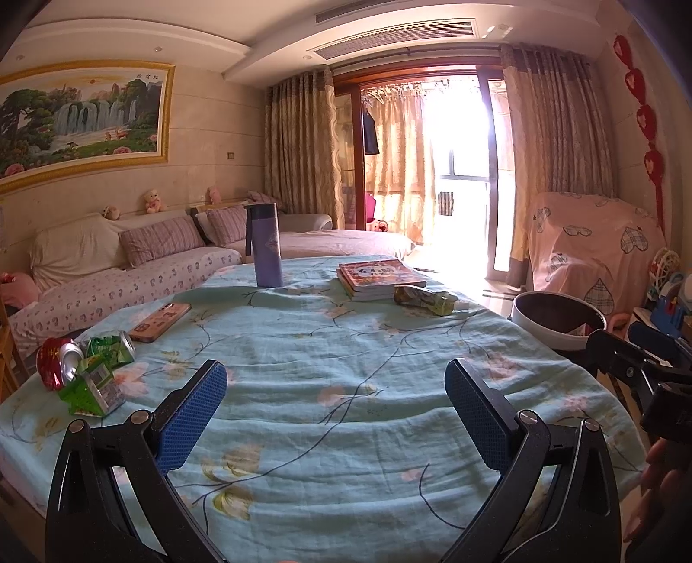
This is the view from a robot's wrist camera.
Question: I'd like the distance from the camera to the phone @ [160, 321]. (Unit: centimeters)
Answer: Roughly 43.0 centimeters from the viewpoint.

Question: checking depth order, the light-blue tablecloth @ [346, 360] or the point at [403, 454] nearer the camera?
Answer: Going with the point at [403, 454].

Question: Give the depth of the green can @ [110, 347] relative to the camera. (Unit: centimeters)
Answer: Maybe 29.0 centimeters.

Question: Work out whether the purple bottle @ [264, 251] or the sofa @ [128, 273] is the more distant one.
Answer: It's the sofa.

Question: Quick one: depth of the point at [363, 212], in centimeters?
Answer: Close to 269.1 centimeters.

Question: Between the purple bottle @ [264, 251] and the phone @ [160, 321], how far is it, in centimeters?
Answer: approx 26.6 centimeters

